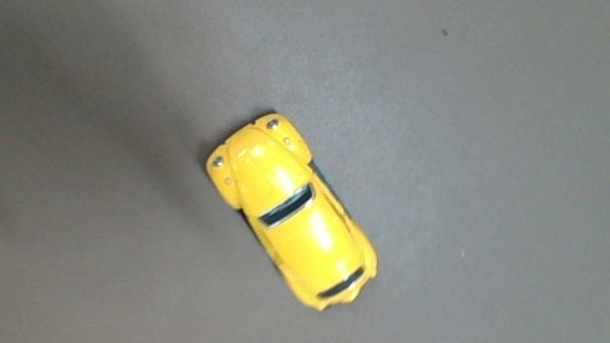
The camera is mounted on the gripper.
The yellow car located at (x=263, y=172) width? 40 millimetres or so.
Measure the yellow car located at (x=263, y=172) for me, longest side. Probably 95 millimetres.
Compute the depth of the yellow car located at (x=263, y=172) in camera coordinates. 244 millimetres or so.
